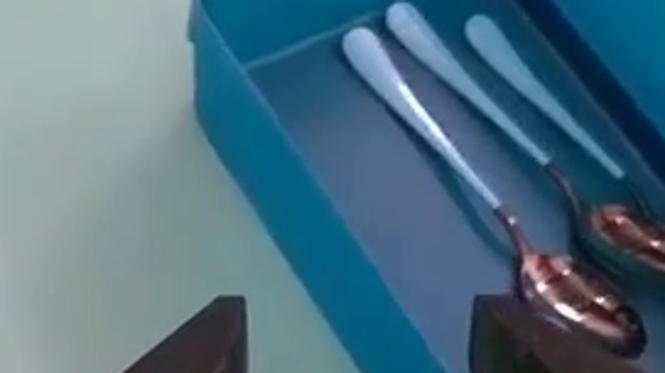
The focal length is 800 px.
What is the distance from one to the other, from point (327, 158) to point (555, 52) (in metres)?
0.128

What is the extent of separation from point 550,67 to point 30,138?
227mm

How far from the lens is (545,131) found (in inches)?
13.94

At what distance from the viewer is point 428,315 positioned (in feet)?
0.990

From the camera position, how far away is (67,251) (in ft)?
0.898

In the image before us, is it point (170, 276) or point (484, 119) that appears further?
point (484, 119)

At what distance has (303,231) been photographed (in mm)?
266

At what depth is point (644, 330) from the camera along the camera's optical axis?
301 millimetres

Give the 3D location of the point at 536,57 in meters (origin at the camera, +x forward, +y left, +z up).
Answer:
(0.369, -0.093, 0.059)

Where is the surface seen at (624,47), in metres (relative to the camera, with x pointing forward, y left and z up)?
(0.351, -0.126, 0.060)

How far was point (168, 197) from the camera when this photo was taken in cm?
29.3

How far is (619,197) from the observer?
349 millimetres

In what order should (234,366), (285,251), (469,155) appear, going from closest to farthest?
(234,366)
(285,251)
(469,155)

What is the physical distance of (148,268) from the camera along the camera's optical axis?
279mm

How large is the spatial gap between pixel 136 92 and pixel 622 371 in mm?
257

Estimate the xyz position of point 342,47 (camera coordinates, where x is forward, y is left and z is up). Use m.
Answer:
(0.344, -0.004, 0.059)

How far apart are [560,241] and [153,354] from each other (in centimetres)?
27.3

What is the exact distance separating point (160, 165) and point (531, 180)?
6.09 inches

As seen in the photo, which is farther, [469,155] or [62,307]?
[469,155]

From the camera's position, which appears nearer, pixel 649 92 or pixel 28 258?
pixel 28 258

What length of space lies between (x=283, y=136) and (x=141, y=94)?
0.091 metres

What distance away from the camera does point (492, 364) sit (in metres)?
0.098

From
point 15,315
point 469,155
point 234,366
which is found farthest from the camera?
point 469,155
